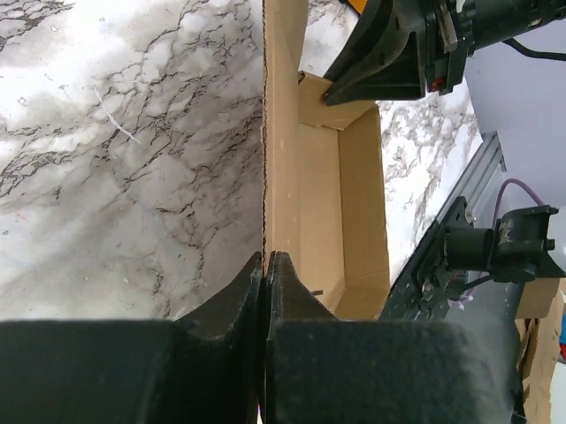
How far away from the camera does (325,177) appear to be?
0.329m

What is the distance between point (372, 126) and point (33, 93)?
0.260 metres

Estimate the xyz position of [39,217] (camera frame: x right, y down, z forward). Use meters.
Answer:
(-0.140, 0.001, 0.195)

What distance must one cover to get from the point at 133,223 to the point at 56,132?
0.226 ft

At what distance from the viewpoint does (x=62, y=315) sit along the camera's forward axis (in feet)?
0.660

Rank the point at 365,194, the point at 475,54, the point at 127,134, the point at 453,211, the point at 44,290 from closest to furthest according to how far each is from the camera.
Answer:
the point at 44,290 < the point at 127,134 < the point at 365,194 < the point at 453,211 < the point at 475,54

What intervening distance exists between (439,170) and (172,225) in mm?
431

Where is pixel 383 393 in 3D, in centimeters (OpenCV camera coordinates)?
(0.8, 1.5, 2.9)

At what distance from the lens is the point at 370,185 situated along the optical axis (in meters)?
0.324

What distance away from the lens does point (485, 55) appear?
1.971 feet

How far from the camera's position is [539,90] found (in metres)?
0.588

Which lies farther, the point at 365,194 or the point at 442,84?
the point at 365,194

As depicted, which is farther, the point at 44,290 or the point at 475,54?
the point at 475,54

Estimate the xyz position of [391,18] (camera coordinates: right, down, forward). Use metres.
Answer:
(0.062, -0.116, 0.201)

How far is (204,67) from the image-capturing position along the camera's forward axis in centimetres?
26.6

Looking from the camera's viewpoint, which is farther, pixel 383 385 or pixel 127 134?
pixel 127 134

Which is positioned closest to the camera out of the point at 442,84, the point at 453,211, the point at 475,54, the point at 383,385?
the point at 383,385

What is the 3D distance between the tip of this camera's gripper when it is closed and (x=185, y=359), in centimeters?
11.2

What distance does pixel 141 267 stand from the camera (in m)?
0.232

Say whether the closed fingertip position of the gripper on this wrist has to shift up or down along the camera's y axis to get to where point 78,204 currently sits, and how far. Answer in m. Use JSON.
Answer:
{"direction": "up", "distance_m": 0.026}

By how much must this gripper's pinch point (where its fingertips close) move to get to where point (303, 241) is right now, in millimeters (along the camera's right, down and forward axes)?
(22, 3, 146)

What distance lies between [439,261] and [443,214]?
79 mm

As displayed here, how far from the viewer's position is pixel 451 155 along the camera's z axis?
0.557 m

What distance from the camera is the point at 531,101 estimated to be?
606 millimetres

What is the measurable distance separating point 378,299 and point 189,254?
0.548ft

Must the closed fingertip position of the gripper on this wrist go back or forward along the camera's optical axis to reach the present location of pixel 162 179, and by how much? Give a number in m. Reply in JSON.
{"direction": "forward", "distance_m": 0.094}

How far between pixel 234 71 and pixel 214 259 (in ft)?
0.504
